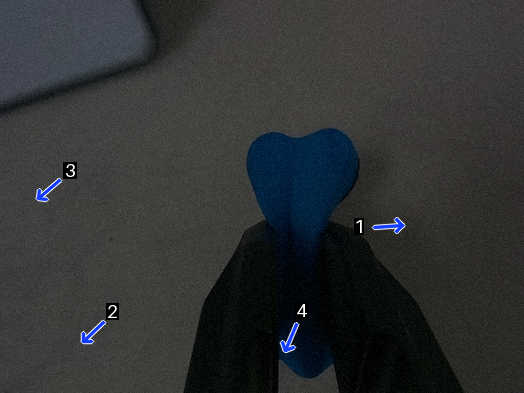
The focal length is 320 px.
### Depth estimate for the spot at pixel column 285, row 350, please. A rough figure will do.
8 centimeters

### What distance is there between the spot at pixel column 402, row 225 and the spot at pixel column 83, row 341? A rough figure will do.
13 centimeters

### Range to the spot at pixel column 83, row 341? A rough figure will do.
12 centimeters

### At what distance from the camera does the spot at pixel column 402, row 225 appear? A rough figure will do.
12 centimeters

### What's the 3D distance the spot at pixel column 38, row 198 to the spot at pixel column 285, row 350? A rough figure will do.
12 centimeters

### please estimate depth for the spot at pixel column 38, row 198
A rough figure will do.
13 centimeters

